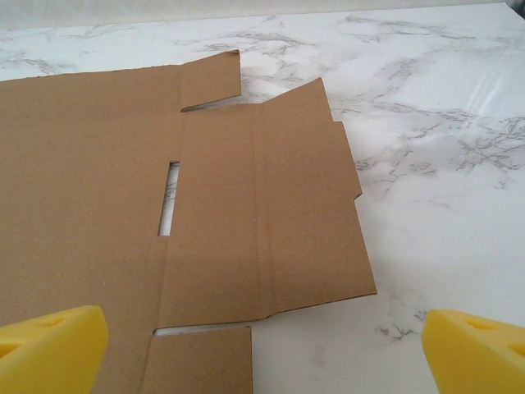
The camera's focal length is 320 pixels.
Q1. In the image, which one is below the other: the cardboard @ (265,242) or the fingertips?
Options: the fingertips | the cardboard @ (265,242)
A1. the fingertips

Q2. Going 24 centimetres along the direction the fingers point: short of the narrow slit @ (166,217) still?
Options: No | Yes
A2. No

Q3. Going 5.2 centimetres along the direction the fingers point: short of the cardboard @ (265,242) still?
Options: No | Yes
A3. Yes

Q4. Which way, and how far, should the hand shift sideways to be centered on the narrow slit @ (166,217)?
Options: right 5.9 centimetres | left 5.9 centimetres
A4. left 5.9 centimetres

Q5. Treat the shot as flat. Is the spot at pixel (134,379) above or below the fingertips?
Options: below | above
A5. below

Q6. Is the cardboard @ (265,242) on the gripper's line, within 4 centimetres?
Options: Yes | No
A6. Yes

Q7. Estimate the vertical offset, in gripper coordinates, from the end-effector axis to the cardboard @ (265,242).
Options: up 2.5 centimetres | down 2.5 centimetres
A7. down 2.5 centimetres

